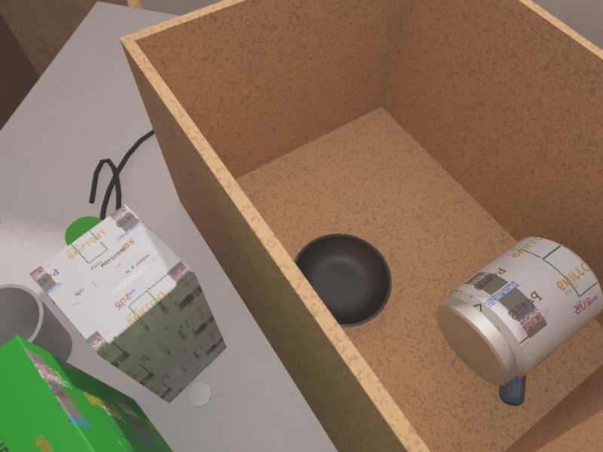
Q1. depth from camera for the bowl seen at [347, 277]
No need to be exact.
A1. 47 cm.

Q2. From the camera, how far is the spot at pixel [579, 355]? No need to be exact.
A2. 44 cm.

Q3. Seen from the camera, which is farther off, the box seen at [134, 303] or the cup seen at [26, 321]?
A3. The cup.

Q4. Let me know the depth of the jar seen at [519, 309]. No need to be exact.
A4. 35 cm.

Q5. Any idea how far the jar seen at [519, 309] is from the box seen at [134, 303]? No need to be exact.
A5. 29 cm.

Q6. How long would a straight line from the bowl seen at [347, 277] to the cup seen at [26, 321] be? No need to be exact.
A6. 31 cm.

